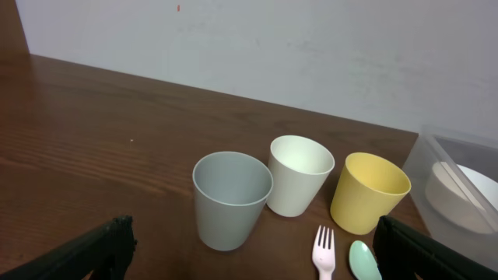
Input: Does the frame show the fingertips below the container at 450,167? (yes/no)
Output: yes
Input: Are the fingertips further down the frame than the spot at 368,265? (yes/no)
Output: no
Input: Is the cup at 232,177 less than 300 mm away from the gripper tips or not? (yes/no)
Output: yes
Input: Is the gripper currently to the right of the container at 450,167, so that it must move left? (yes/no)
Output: no
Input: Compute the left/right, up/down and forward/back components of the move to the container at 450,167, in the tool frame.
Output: 256 mm to the right, 100 mm down, 203 mm forward
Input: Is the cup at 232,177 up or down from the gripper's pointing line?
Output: down
